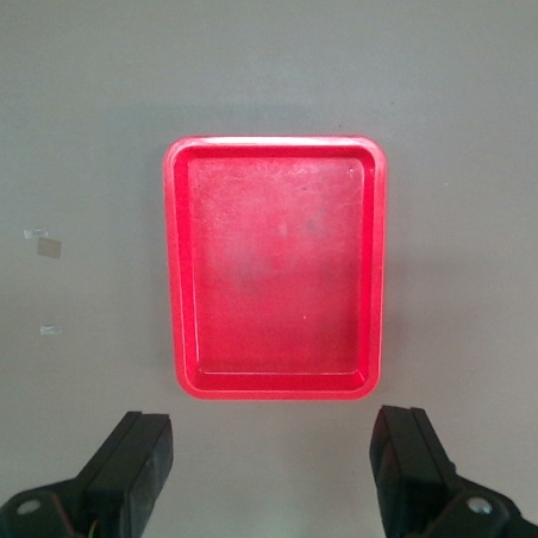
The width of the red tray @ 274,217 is 10.4 inches.
